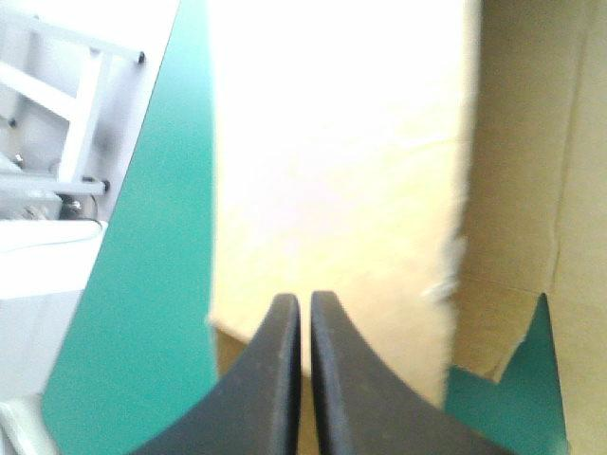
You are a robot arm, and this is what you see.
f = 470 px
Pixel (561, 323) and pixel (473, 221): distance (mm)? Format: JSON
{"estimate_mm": 78}
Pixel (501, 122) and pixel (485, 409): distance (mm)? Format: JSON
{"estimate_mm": 184}
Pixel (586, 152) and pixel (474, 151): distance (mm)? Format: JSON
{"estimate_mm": 61}
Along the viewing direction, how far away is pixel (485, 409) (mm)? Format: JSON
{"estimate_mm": 307}
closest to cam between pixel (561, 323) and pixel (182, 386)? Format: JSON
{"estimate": "pixel (561, 323)"}
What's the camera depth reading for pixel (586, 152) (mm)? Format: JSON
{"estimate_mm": 272}
